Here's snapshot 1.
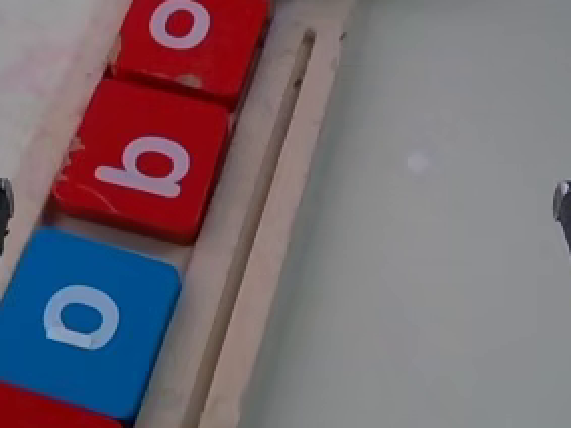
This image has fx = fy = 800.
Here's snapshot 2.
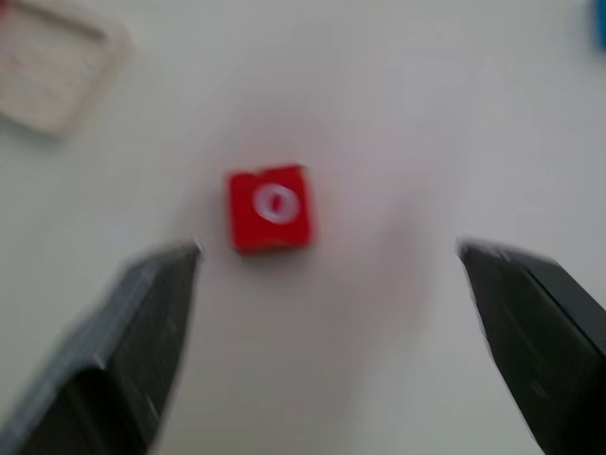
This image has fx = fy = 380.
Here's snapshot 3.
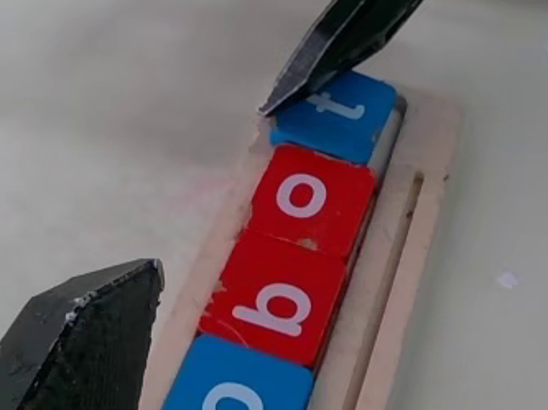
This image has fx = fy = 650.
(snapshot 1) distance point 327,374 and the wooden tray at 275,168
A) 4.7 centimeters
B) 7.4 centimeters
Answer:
A
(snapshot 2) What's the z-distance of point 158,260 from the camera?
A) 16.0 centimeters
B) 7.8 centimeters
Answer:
B
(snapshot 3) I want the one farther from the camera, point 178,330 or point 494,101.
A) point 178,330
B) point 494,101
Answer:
B
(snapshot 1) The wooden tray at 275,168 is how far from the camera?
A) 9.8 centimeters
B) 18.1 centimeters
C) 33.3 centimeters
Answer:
B
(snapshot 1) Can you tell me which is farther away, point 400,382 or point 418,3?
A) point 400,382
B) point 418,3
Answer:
B
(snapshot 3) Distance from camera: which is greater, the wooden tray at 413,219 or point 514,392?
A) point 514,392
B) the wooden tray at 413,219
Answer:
B
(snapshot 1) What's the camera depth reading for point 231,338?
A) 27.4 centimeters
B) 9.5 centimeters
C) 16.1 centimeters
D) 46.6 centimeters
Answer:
C
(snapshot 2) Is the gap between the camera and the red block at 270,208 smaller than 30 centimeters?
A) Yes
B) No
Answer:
A
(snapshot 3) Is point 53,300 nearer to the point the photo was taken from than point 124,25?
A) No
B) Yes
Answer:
B
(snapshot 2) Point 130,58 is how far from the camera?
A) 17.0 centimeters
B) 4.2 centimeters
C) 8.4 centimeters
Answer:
A
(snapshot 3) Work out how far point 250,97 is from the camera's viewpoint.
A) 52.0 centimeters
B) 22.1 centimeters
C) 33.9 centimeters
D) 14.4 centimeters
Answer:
B
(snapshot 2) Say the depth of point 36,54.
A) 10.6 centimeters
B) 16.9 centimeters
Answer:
B
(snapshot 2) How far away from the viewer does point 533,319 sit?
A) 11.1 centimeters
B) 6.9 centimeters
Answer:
B
